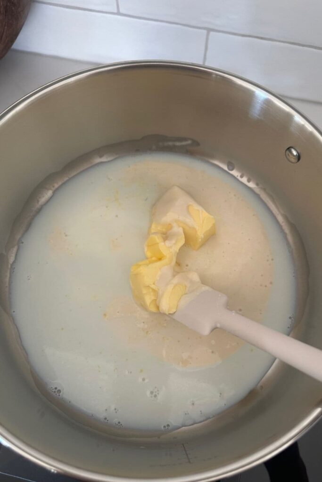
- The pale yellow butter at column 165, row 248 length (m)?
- Approximately 0.080 m.
